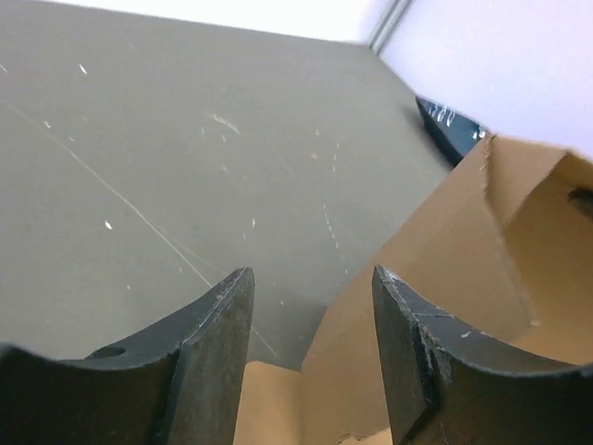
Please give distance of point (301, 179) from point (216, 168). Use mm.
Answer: That's roughly 90 mm.
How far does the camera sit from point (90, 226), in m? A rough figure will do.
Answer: Close to 0.28 m.
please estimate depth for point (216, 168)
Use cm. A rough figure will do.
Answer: Around 37 cm.
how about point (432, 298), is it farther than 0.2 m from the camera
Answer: No
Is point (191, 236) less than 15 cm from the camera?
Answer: No
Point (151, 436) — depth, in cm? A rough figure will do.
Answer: The depth is 6 cm.
